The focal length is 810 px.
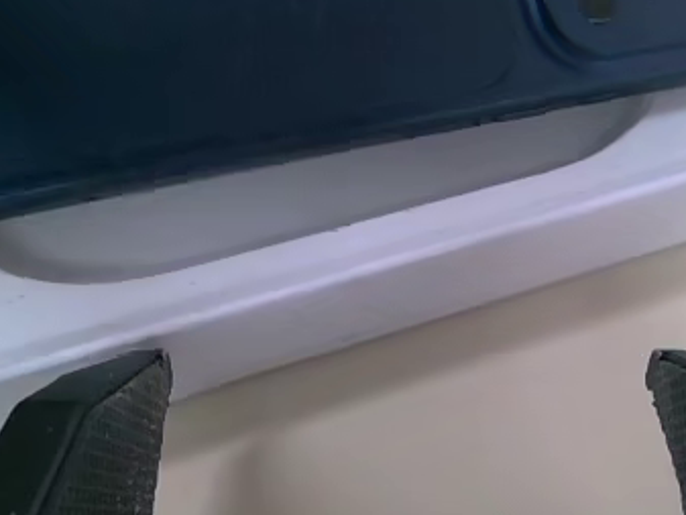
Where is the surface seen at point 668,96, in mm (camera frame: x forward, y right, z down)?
(153, 61, -30)

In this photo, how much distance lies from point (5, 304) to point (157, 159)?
0.099 ft

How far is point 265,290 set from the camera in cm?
11.3

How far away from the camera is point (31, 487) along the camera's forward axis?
6.3cm

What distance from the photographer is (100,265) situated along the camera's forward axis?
12.6 centimetres

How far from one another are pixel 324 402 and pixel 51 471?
0.212 feet

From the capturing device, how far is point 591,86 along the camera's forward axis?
13.6 centimetres

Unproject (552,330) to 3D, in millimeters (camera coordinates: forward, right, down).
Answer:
(135, 35, 12)

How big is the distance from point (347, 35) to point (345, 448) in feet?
0.207

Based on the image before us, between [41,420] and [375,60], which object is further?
[375,60]

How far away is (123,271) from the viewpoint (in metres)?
0.126

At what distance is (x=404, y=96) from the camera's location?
12.6 centimetres

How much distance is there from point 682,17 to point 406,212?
0.061m

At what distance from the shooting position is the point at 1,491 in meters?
0.063

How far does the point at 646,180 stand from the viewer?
13.9 centimetres

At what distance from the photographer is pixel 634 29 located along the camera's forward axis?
138 millimetres

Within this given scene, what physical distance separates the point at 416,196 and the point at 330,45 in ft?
0.100

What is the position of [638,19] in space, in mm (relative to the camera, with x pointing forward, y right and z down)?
(139, 50, -40)

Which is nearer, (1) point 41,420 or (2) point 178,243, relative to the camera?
(1) point 41,420
